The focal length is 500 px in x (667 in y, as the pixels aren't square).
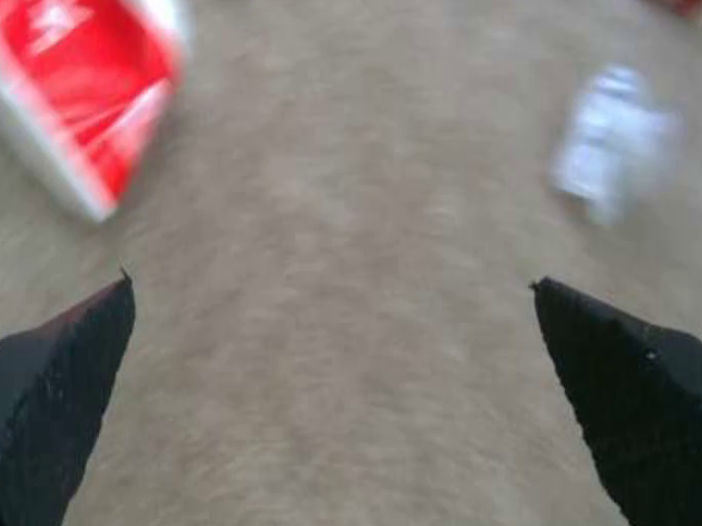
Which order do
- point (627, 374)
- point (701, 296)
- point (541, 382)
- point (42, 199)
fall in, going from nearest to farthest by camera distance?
point (627, 374)
point (42, 199)
point (541, 382)
point (701, 296)

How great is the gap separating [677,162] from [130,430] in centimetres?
60.9

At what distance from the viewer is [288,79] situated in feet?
1.331

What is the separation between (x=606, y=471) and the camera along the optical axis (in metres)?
0.105

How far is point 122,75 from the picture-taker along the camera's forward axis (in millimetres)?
291

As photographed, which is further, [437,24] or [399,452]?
[437,24]

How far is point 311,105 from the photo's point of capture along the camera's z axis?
40.4 cm

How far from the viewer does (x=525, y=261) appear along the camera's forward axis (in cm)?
43.0

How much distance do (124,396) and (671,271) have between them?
0.500 meters

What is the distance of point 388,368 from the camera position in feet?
1.102

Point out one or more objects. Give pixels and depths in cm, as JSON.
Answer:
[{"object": "crumpled paper", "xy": [613, 140], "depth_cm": 48.4}]

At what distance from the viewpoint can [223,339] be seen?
0.296m

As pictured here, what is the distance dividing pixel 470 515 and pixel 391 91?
0.273 m

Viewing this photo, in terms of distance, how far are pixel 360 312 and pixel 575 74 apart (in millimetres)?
385

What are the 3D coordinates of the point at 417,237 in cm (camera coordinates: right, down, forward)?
(5.0, -1.5, 39.3)

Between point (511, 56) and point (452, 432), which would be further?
point (511, 56)

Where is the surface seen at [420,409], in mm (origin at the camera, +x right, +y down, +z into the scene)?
(45, 73, 333)

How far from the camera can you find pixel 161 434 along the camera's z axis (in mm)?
259
